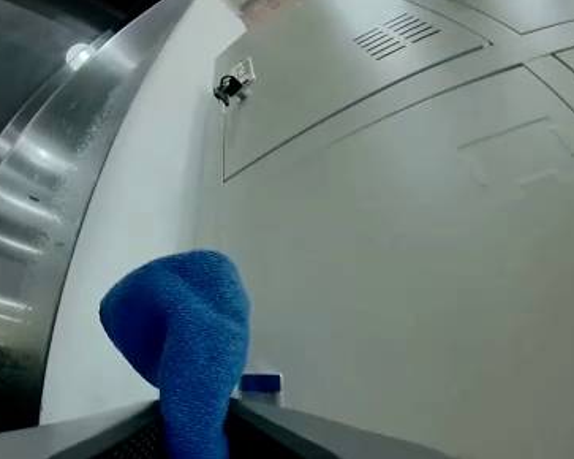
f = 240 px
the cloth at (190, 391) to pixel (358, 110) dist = 20.7 centimetres
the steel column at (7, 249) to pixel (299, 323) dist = 18.6 centimetres
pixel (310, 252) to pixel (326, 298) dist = 3.1 centimetres
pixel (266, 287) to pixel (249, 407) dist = 8.2 centimetres
